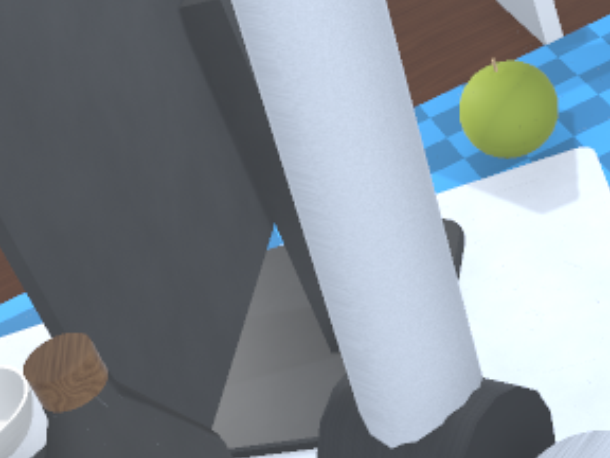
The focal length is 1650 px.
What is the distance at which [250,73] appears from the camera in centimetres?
97.8

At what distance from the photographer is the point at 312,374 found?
3.582 feet

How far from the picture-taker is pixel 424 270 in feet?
2.52

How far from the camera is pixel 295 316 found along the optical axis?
1151 mm

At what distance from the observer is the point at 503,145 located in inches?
47.38

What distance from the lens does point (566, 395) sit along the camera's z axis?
1.00 m
